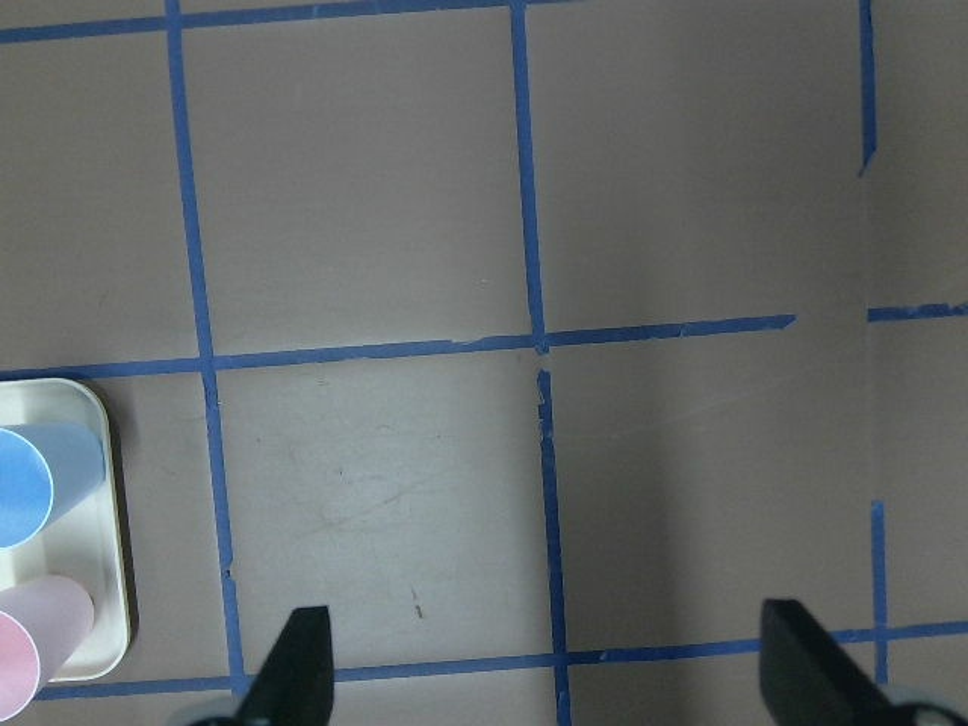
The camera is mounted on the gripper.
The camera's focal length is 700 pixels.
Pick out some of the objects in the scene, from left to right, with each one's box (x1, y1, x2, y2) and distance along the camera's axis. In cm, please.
- white tray: [0, 378, 130, 682], 51.0 cm
- blue plastic cup: [0, 424, 104, 549], 42.5 cm
- pink plastic cup: [0, 575, 94, 721], 45.8 cm

